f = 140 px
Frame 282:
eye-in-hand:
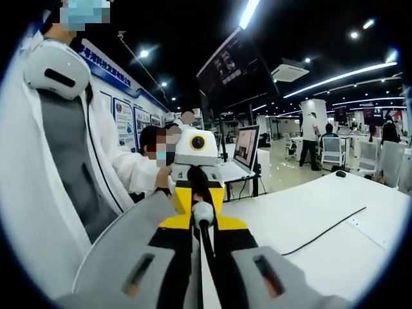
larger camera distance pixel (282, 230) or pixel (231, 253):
pixel (282, 230)
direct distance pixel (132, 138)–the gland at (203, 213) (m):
2.653
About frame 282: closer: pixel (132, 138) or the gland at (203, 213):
gland at (203, 213)
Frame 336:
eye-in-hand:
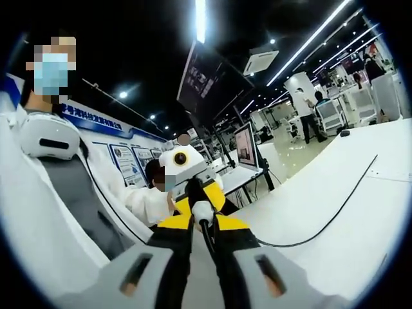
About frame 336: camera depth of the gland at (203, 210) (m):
0.120
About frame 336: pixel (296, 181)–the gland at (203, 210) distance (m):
0.679
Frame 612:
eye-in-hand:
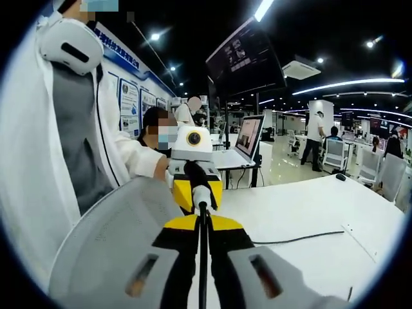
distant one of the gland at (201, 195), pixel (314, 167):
pixel (314, 167)
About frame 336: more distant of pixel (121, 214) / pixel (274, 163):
pixel (274, 163)
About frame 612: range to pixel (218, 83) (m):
0.834
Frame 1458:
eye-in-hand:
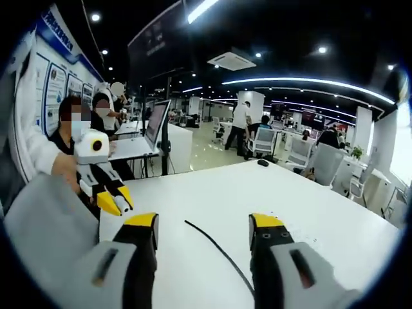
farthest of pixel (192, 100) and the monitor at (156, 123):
pixel (192, 100)
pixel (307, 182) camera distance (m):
0.715
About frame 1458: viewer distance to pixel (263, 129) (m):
2.473
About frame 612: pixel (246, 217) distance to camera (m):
0.462
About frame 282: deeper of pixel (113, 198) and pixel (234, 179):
pixel (234, 179)
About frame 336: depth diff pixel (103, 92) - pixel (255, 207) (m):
1.188
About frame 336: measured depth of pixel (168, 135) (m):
5.223
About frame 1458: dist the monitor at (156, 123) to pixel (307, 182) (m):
1.014
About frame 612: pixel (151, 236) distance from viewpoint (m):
0.257
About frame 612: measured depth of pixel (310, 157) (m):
3.076
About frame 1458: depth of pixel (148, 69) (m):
0.574
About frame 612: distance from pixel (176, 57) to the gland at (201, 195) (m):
3.649
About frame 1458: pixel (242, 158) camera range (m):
3.440
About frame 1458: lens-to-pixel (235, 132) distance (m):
3.691
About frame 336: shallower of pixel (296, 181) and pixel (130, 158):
pixel (296, 181)
